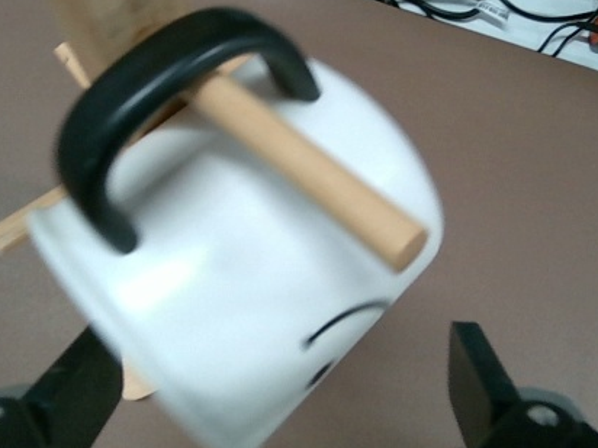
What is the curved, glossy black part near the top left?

A mug handle

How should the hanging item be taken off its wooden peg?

Grip it gently and slide it along the peg towards the free end until it comes clear.

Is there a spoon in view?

No, there isn't.

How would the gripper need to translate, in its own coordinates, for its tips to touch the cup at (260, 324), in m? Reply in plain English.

0.003 m left, 0.024 m up and 0.036 m back from the fingertips.

